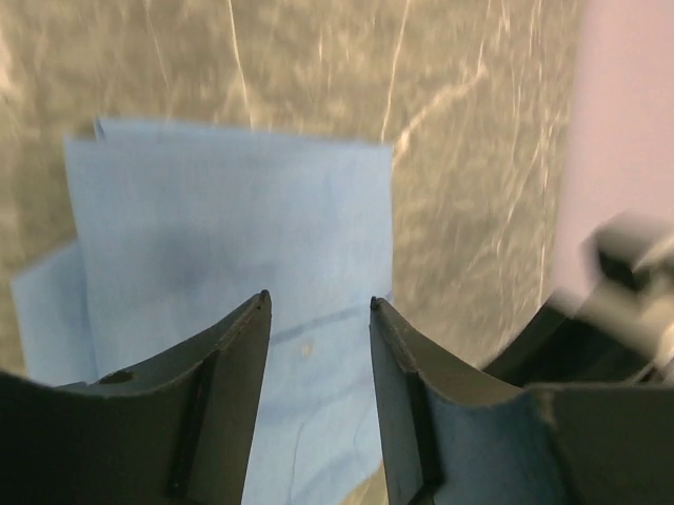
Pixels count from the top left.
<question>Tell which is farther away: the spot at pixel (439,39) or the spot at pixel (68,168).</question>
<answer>the spot at pixel (439,39)</answer>
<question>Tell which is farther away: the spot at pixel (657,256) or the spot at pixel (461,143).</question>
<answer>the spot at pixel (461,143)</answer>
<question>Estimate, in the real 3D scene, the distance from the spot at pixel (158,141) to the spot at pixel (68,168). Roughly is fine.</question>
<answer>around 4 centimeters</answer>
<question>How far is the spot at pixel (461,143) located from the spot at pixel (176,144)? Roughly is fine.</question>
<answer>around 28 centimeters</answer>
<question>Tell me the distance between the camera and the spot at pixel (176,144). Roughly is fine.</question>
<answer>around 22 centimeters</answer>
